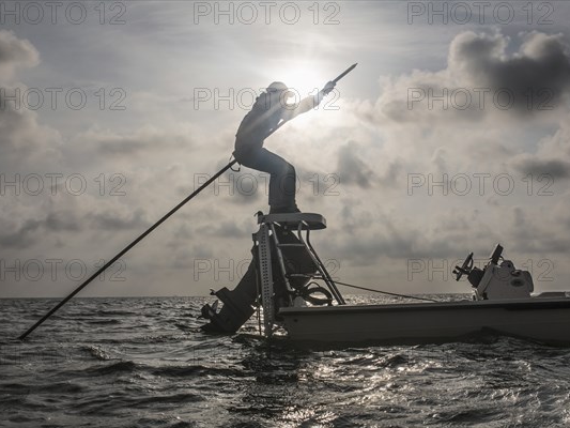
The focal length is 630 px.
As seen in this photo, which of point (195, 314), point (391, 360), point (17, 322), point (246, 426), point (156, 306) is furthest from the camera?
point (156, 306)

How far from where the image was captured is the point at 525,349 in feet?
38.7

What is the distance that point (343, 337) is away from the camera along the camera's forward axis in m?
13.2

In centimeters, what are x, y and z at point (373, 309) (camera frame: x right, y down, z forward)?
(182, 196, 1294)

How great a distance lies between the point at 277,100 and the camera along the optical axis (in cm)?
1557

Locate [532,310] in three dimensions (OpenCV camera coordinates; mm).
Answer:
(4941, 1935, 12562)

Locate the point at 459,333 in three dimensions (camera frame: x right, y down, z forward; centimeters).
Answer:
(353, 242, 1276)

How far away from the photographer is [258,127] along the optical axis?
15705 mm

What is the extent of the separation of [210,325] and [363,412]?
923 cm

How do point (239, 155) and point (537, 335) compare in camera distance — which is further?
point (239, 155)

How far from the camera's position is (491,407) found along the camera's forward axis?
300 inches

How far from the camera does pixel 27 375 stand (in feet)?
36.1

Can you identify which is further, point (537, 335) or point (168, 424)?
point (537, 335)

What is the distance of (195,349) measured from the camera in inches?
568

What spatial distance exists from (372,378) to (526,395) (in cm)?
240

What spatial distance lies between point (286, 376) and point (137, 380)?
2410 millimetres

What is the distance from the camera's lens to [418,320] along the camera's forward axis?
42.3ft

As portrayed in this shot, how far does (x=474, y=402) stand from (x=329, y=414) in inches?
72.9

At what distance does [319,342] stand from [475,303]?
3.28 metres

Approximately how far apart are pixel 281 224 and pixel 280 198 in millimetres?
639

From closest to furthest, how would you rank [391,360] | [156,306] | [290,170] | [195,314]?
[391,360], [290,170], [195,314], [156,306]

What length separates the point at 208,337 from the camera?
54.9 feet

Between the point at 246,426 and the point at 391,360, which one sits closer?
the point at 246,426
